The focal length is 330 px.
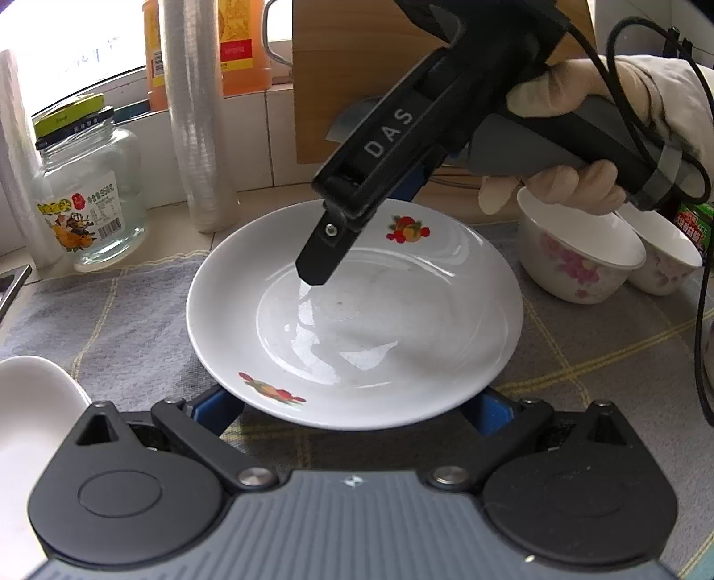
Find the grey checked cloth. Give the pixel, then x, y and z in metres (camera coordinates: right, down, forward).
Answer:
(125,321), at (-0.141, 0.013, 0.171)

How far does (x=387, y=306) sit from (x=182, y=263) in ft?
0.49

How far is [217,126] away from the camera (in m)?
0.23

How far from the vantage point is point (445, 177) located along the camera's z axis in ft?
1.01

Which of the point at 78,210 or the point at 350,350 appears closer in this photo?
the point at 350,350

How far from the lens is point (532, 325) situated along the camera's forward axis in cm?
15.9

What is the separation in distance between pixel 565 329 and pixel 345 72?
23.9 cm

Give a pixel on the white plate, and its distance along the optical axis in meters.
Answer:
(357,312), 0.173 meters

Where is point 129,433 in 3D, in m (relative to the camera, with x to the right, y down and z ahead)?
(-0.060, 0.035, 0.069)

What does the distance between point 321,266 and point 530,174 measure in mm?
103

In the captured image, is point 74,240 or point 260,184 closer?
point 74,240

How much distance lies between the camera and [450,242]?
0.19 m

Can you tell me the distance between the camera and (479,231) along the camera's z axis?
23.7 cm

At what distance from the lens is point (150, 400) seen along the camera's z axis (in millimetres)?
123

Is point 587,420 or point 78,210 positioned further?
point 78,210

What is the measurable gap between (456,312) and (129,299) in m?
0.21

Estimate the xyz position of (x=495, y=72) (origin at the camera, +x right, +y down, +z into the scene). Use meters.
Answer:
(0.052, -0.084, 0.094)

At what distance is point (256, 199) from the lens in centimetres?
31.4

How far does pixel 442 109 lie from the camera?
92 mm

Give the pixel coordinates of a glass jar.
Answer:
(89, 192)
